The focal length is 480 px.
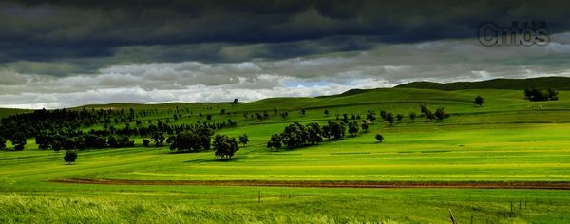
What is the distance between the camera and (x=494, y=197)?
162 ft

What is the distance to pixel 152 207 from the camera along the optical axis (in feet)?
72.8

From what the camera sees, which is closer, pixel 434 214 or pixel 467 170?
pixel 434 214

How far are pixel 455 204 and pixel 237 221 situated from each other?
31064mm

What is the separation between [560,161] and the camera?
3086 inches

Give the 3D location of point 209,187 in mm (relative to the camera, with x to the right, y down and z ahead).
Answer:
(-10710, 10710, 68062)

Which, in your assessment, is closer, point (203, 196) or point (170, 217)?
point (170, 217)

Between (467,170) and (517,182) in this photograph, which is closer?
(517,182)

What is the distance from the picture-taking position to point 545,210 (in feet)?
139

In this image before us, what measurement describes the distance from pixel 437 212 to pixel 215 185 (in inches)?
1468

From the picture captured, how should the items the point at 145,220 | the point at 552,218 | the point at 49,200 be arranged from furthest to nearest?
1. the point at 552,218
2. the point at 49,200
3. the point at 145,220

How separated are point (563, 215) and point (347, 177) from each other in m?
35.6

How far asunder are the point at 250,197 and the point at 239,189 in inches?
384

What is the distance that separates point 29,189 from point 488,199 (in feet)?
208

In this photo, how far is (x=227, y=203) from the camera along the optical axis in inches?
1949

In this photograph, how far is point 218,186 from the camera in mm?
69000

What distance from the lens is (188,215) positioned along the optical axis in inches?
787

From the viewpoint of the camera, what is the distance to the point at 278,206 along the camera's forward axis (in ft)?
148

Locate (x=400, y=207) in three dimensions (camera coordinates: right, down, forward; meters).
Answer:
(10.58, 8.75, 44.00)

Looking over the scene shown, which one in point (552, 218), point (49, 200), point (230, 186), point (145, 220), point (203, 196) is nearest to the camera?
point (145, 220)

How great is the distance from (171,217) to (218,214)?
2449 mm

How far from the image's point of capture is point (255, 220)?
18766 mm

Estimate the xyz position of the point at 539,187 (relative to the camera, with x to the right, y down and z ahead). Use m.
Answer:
(29.25, 8.69, 55.25)
